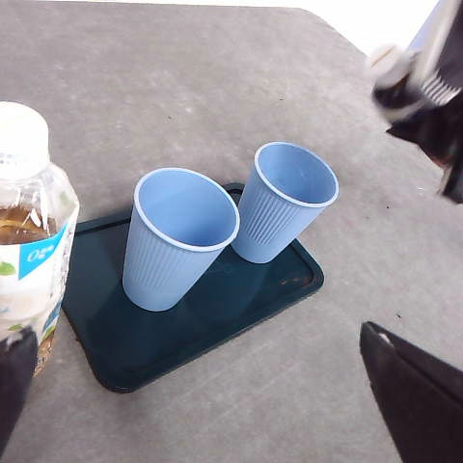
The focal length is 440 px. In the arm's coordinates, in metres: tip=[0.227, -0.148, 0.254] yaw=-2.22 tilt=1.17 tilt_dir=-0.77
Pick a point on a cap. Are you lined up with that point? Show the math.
Cap: at (7, 132)
Spot straight below the gripper: below the picture
Error right in the picture: about -0.078 m
Error up in the picture: about 0.086 m
Picture right, in the arm's axes = (cos(yaw), sin(yaw)) = (cos(-2.22), sin(-2.22)) = (-0.605, -0.797)
Picture up, in the arm's axes = (-sin(yaw), cos(yaw)) = (0.797, -0.605)
Move = error right * picture right + error up * picture up = -0.078 * (-0.605, -0.797) + 0.086 * (0.797, -0.605) = (0.116, 0.010) m
Goal = tip + move = (0.227, -0.148) + (0.116, 0.010) = (0.343, -0.138) m
Length of the move = sqrt(0.116^2 + 0.010^2) = 0.116 m
Lined up (within 0.02 m)? 0.116 >= 0.02, so no
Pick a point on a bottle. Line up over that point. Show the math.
Bottle: at (7, 204)
Spot straight below the gripper: below the picture
Error right in the picture: about -0.076 m
Error up in the picture: about 0.078 m
Picture right, in the arm's axes = (cos(yaw), sin(yaw)) = (cos(-2.22), sin(-2.22)) = (-0.605, -0.797)
Picture up, in the arm's axes = (-sin(yaw), cos(yaw)) = (0.797, -0.605)
Move = error right * picture right + error up * picture up = -0.076 * (-0.605, -0.797) + 0.078 * (0.797, -0.605) = (0.108, 0.013) m
Goal = tip + move = (0.227, -0.148) + (0.108, 0.013) = (0.335, -0.135) m
Length of the move = sqrt(0.108^2 + 0.013^2) = 0.109 m
Already lined up (within 0.02 m)? 0.109 >= 0.02, so no
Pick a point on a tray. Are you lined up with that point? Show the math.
Tray: at (133, 344)
Spot straight below the gripper: below the picture
Error right in the picture: about 0.003 m
Error up in the picture: about 0.128 m
Picture right, in the arm's axes = (cos(yaw), sin(yaw)) = (cos(-2.22), sin(-2.22)) = (-0.605, -0.797)
Picture up, in the arm's axes = (-sin(yaw), cos(yaw)) = (0.797, -0.605)
Move = error right * picture right + error up * picture up = 0.003 * (-0.605, -0.797) + 0.128 * (0.797, -0.605) = (0.100, -0.080) m
Goal = tip + move = (0.227, -0.148) + (0.100, -0.080) = (0.327, -0.228) m
Length of the move = sqrt(0.100^2 + (-0.080)^2) = 0.128 m
Lined up (within 0.02 m)? 0.128 >= 0.02, so no
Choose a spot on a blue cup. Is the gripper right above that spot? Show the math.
Blue cup: at (185, 219)
Spot straight below the gripper: below the picture
Error right in the picture: about 0.029 m
Error up in the picture: about 0.215 m
Picture right, in the arm's axes = (cos(yaw), sin(yaw)) = (cos(-2.22), sin(-2.22)) = (-0.605, -0.797)
Picture up, in the arm's axes = (-sin(yaw), cos(yaw)) = (0.797, -0.605)
Move = error right * picture right + error up * picture up = 0.029 * (-0.605, -0.797) + 0.215 * (0.797, -0.605) = (0.154, -0.153) m
Goal = tip + move = (0.227, -0.148) + (0.154, -0.153) = (0.381, -0.301) m
Length of the move = sqrt(0.154^2 + (-0.153)^2) = 0.217 m
Lined up (within 0.02 m)? 0.217 >= 0.02, so no
